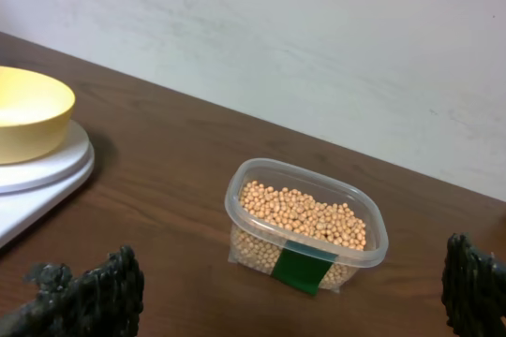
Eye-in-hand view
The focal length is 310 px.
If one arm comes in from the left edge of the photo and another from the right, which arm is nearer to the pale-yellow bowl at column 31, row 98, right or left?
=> left
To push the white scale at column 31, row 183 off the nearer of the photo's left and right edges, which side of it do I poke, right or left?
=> right
